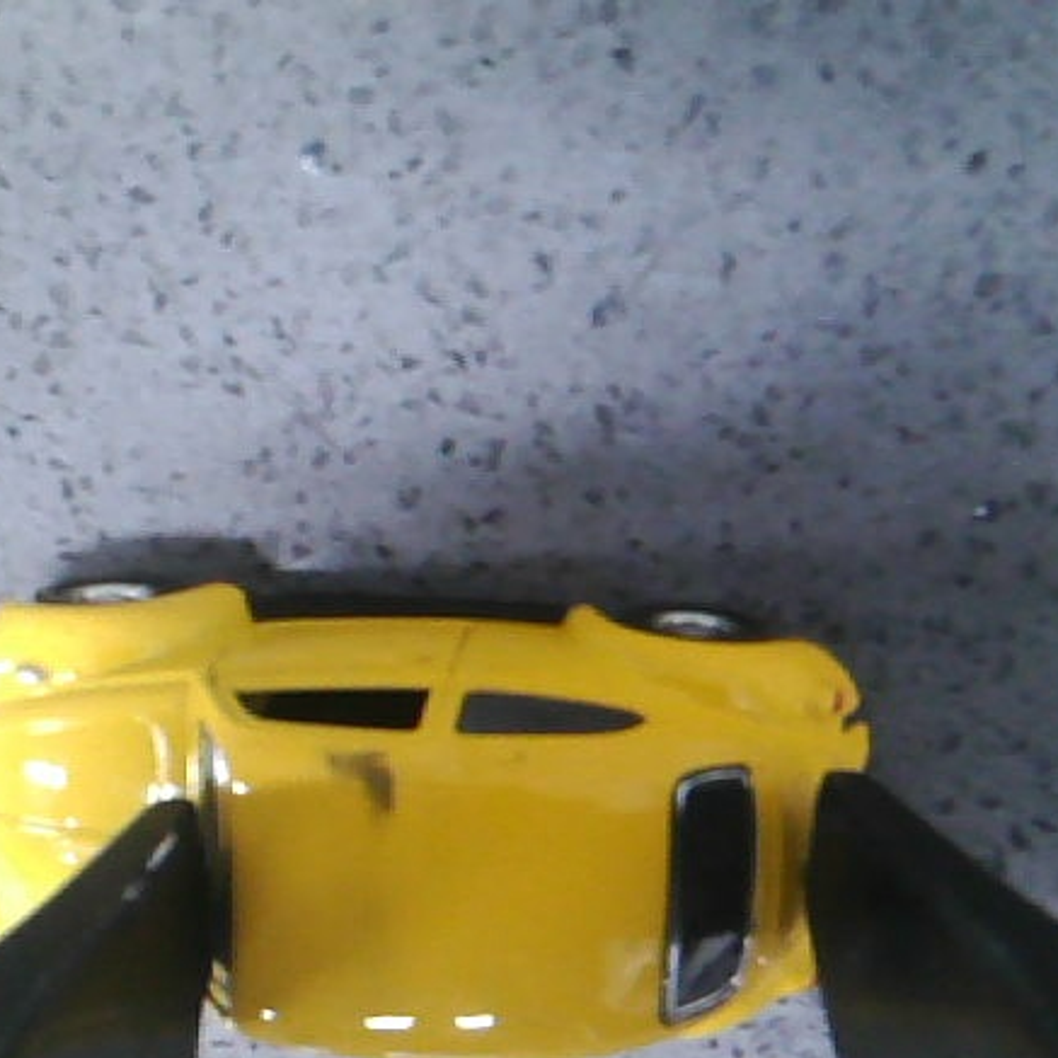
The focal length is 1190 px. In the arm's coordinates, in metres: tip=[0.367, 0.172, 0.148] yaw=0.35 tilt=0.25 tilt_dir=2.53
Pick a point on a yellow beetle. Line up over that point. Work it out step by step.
Yellow beetle: at (504, 841)
Going straight down, the gripper lands at: (531, 880)
Offset right in the image ≈ -0.001 m
Offset up in the image ≈ 0.005 m
Image right, in the arm's axes = (cos(yaw), sin(yaw)) = (cos(0.35), sin(0.35)) = (0.939, 0.343)
Image up, in the arm's axes = (-sin(yaw), cos(yaw)) = (-0.343, 0.939)
Move = offset right * image right + offset up * image up = -0.001 * (0.939, 0.343) + 0.005 * (-0.343, 0.939) = (-0.003, 0.004) m
Goal = tip + move = (0.367, 0.172) + (-0.003, 0.004) = (0.364, 0.176) m
Length of the move = sqrt((-0.003)^2 + 0.004^2) = 0.005 m
Lined up before the move (within 0.02 m)? 0.005 < 0.02, so yes
